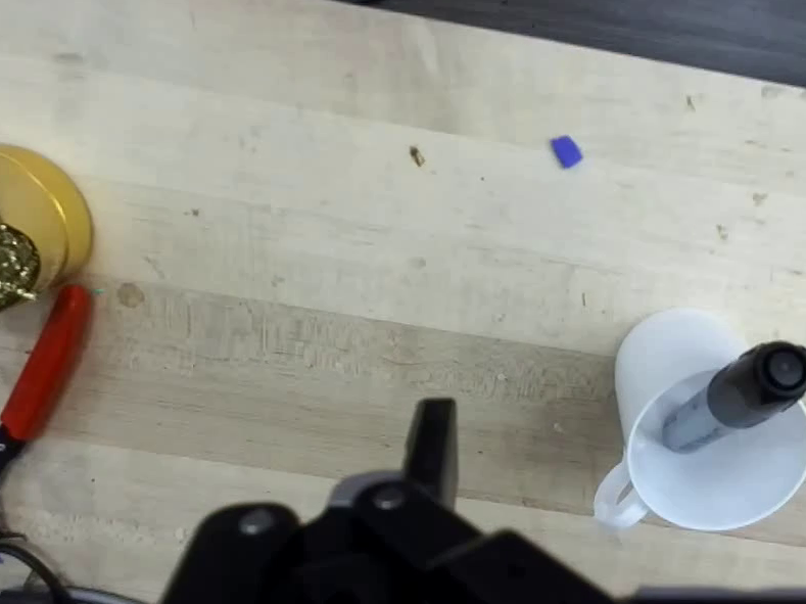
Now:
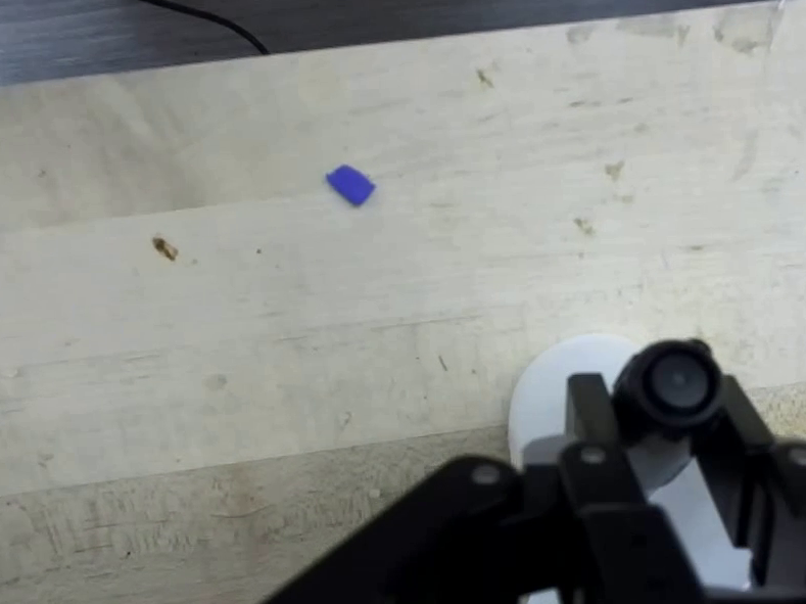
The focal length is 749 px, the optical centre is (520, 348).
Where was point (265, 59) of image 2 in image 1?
[537, 41]
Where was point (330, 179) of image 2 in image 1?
[553, 142]
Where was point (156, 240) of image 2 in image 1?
[412, 148]
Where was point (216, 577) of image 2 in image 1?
[367, 402]
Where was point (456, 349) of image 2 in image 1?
[597, 292]
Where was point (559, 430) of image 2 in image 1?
[652, 374]
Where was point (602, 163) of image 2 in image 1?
[752, 190]
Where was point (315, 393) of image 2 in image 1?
[484, 293]
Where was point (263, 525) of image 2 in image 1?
[413, 375]
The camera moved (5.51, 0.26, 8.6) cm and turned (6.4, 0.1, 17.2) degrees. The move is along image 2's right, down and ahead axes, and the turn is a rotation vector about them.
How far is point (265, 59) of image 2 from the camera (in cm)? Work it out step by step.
Same point in image 1: (537, 41)
Lens distortion: small
Corrected for the turn = (537, 41) rotated by (-6.4, -0.1, -17.2) degrees = (459, 142)
Parallax in x = 459 - 265 = 194 px
Pixels from centre = 459 - 520 = -61 px
Depth = (focal length · move right - pixels from centre · move ahead) / parallax = (749 · 5.51 - (-61) · 8.6) / 194 = (4126.99 - (-524.6)) / 194 = 4651.59 / 194 = 24.0 cm
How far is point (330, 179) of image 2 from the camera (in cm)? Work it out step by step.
Same point in image 1: (553, 142)
Lens distortion: small
Corrected for the turn = (553, 142) rotated by (-6.4, -0.1, -17.2) degrees = (502, 228)
Parallax in x = 502 - 330 = 172 px
Pixels from centre = 502 - 520 = -18 px
Depth = (focal length · move right - pixels from centre · move ahead) / parallax = (749 · 5.51 - (-18) · 8.6) / 172 = (4126.99 - (-154.8)) / 172 = 4281.79 / 172 = 24.9 cm
